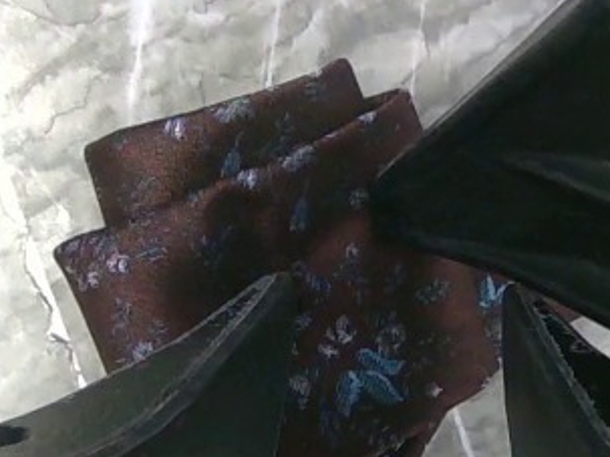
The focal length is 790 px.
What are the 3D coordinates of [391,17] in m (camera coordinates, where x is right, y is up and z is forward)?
(0.021, 0.051, 0.189)

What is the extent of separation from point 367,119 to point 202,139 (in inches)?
1.26

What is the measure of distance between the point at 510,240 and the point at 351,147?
0.125ft

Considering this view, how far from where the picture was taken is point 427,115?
193mm

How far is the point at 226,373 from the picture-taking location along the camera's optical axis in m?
0.107

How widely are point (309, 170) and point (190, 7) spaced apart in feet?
0.175

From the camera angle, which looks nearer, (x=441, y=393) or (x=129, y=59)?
(x=441, y=393)

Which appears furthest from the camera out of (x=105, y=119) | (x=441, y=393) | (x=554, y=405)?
(x=105, y=119)

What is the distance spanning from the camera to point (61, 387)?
17.8cm

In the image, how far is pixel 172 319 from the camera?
146 millimetres

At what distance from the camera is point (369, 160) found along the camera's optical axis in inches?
6.13

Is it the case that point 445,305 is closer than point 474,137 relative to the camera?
No

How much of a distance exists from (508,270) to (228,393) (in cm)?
5.4

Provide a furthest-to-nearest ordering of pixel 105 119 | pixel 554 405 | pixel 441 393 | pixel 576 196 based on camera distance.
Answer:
pixel 105 119, pixel 441 393, pixel 576 196, pixel 554 405

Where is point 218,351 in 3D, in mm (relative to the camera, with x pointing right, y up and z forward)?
(-11, -16, 109)

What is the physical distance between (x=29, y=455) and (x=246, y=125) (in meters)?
0.089

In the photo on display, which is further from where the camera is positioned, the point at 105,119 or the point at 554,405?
the point at 105,119

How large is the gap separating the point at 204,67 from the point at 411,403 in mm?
87

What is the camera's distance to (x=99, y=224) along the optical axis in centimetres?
17.8

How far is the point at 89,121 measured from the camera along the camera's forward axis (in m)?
0.176

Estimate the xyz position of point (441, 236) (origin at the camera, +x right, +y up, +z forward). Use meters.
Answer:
(0.025, -0.001, 0.142)

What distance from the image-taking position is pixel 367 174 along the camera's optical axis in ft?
0.510

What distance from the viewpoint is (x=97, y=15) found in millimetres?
175
